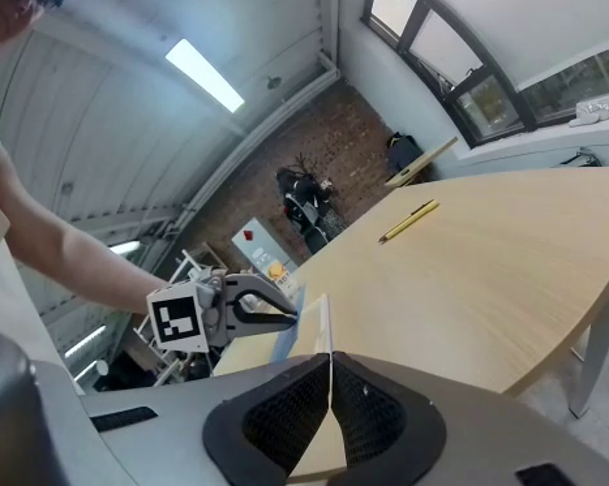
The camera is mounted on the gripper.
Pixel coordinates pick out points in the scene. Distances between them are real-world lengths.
Q1. Report the point-to-point distance between the spot at pixel 492,383 and the spot at pixel 406,233.
A1. 35 cm

Q2. camera to the spot at pixel 489,120 distance pls
A2. 140 cm

Q3. 5 cm: is the spot at pixel 492,383 farther than that from the camera?
A3. Yep

Q4. what depth is the spot at pixel 335,77 at
A4. 278 cm

Q5. how far between the spot at pixel 497,157 and the spot at pixel 252,108
A5. 320 cm

Q6. Give the depth of the spot at pixel 497,157 relative to the camera.
A6. 131 cm

